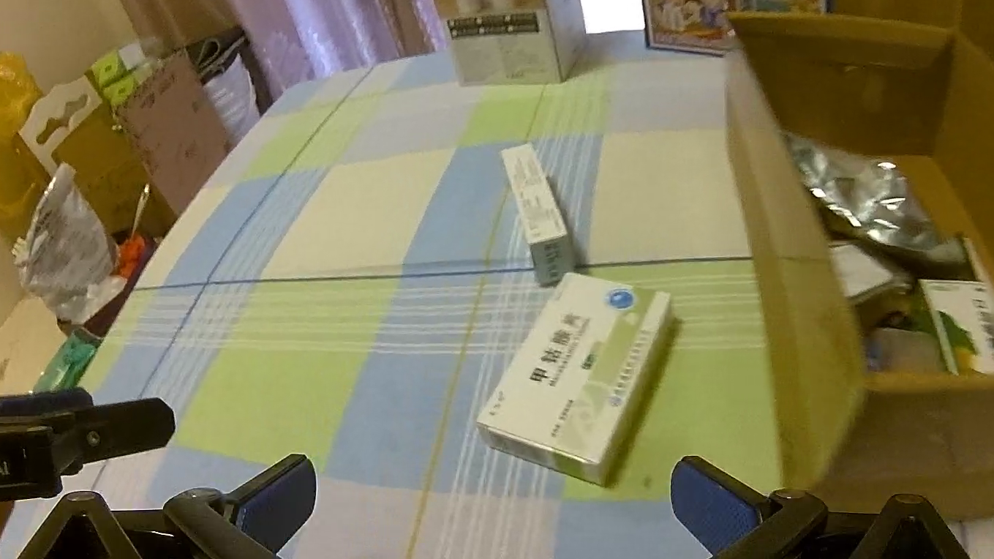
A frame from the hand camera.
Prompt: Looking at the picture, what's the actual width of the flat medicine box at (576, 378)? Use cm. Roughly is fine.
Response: 8 cm

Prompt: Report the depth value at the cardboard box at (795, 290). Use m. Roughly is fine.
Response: 0.21 m

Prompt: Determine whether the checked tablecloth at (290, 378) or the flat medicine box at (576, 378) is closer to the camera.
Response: the flat medicine box

